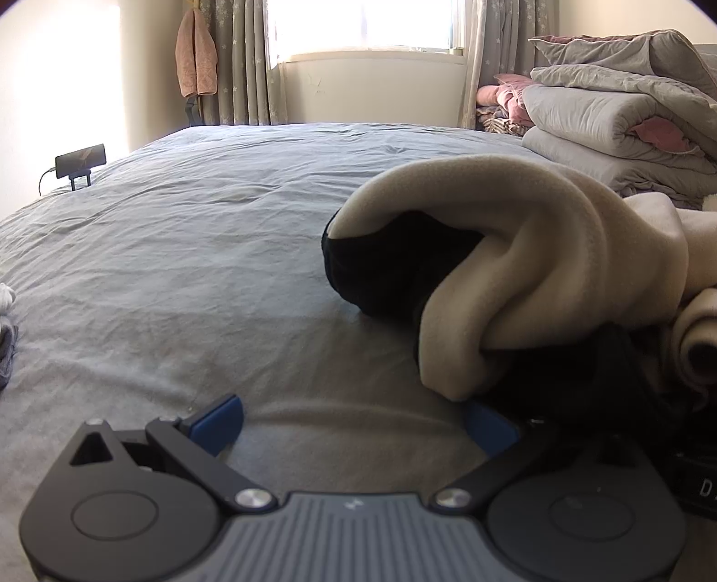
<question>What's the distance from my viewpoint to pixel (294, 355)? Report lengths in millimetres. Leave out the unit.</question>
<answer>170</answer>
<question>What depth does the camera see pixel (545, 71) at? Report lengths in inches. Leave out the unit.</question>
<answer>31.5</answer>
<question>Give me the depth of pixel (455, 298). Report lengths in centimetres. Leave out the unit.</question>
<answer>12.0</answer>
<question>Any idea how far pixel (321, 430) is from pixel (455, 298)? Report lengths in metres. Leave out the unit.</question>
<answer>0.075</answer>
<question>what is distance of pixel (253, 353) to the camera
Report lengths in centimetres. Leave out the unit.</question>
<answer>17.0</answer>
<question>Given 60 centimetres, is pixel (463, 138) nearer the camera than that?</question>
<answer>No.</answer>
